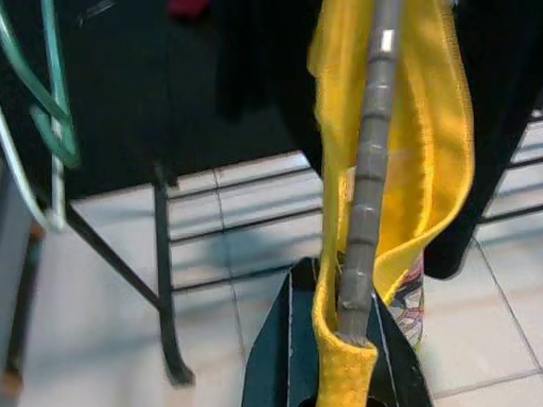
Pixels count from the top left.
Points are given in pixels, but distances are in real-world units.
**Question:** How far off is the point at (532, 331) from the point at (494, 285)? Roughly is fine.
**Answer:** about 111 mm

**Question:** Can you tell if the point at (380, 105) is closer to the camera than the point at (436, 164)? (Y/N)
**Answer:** Y

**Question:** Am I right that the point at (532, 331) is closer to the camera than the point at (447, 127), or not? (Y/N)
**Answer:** N

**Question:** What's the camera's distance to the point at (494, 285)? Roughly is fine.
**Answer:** about 878 mm

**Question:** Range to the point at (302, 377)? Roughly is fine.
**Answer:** about 66 mm

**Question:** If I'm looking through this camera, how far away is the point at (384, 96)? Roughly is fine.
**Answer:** about 67 mm

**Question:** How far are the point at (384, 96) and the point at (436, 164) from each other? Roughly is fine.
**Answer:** about 73 mm

